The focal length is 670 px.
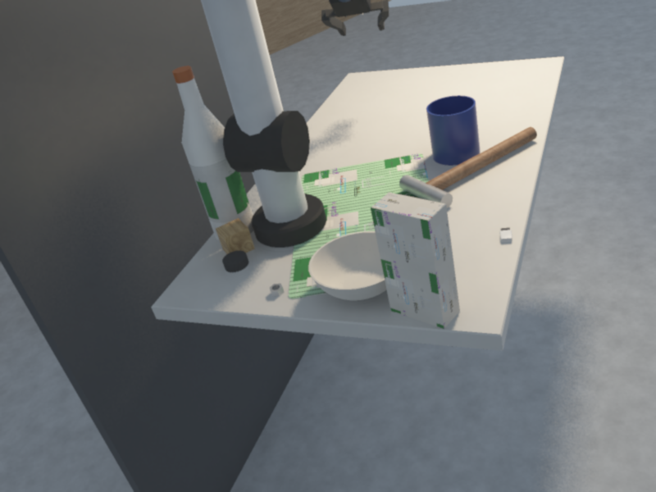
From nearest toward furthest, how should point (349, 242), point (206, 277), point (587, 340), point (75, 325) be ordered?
point (349, 242) < point (206, 277) < point (75, 325) < point (587, 340)

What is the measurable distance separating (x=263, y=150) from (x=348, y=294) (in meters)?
0.275

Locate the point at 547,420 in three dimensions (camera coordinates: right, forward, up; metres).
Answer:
(0.574, 1.749, -0.456)

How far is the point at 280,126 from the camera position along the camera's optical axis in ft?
3.332

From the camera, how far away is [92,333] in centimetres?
128.6

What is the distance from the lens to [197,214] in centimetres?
159.3

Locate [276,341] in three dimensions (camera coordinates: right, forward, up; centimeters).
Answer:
(-15.2, 198.6, -28.4)

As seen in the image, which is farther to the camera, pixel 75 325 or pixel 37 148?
pixel 75 325

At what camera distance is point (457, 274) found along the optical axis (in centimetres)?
96.2

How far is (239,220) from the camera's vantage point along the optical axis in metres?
1.141

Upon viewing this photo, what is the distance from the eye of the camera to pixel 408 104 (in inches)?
59.77

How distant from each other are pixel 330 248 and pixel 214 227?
0.852ft

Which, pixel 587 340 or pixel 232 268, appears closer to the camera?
pixel 232 268

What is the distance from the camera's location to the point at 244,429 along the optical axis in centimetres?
183.0

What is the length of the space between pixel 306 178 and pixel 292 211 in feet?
0.718

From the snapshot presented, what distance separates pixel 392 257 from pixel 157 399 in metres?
0.835

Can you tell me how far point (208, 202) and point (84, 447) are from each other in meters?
1.233

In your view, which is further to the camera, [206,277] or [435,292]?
[206,277]

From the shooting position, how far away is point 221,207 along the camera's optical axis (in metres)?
1.136

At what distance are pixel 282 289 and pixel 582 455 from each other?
1038 mm

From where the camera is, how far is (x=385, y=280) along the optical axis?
2.931 feet

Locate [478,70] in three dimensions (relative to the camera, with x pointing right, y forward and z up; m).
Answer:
(0.360, 1.600, 0.419)

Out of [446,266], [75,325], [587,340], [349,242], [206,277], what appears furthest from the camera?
[587,340]
